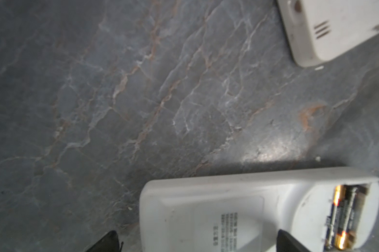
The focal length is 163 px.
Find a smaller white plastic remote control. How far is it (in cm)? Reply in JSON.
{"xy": [207, 211], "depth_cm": 8.6}
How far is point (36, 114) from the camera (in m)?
0.08
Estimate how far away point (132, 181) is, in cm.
9.5
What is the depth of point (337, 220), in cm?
10.1
